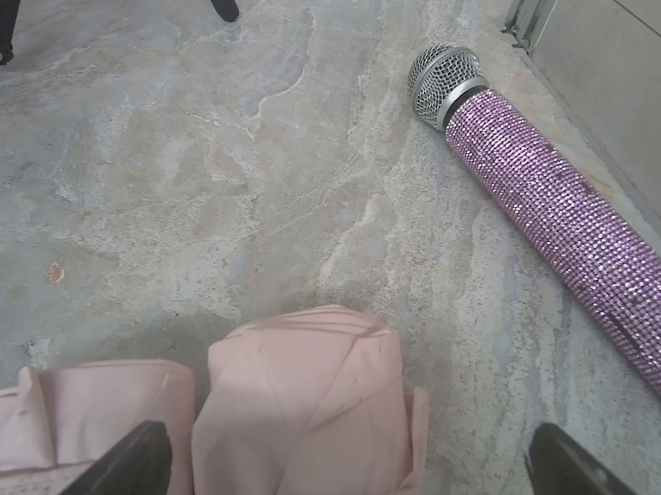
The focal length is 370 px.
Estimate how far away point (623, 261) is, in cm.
17.1
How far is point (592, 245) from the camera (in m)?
0.18
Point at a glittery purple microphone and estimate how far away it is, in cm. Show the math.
Location: (577, 241)
Edges: (556, 273), (619, 214)
Size in pixels = √((619 − 556)² + (273 − 214)²) = 86 px
Actual size ≈ 4.0 cm
Depth = focal length × actual size ÷ size in pixels = 370 × 4.0 ÷ 86 = 17.2 cm
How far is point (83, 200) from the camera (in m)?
0.21
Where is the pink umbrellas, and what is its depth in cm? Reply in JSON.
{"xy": [299, 408], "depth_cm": 11.5}
